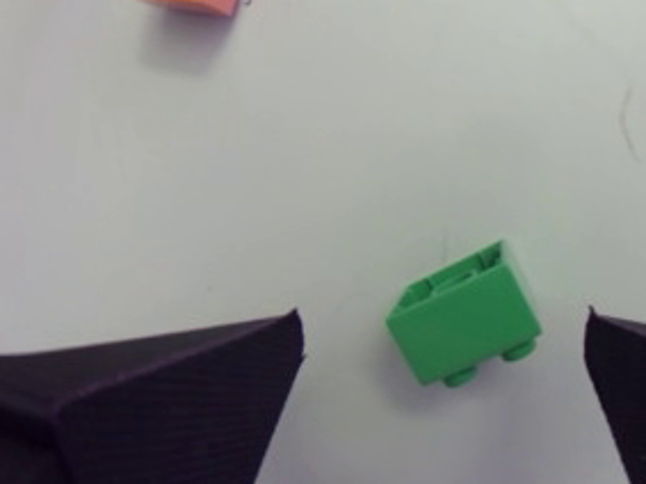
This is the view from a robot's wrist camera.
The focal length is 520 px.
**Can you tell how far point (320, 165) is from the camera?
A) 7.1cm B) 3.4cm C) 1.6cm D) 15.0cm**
D

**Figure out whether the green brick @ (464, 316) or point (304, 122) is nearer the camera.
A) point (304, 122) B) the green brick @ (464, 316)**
B

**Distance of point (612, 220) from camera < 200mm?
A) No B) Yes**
B

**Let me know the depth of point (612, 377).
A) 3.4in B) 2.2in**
A

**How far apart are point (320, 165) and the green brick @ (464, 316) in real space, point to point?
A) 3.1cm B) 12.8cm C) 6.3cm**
C

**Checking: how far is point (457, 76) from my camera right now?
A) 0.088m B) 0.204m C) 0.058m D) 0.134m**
D

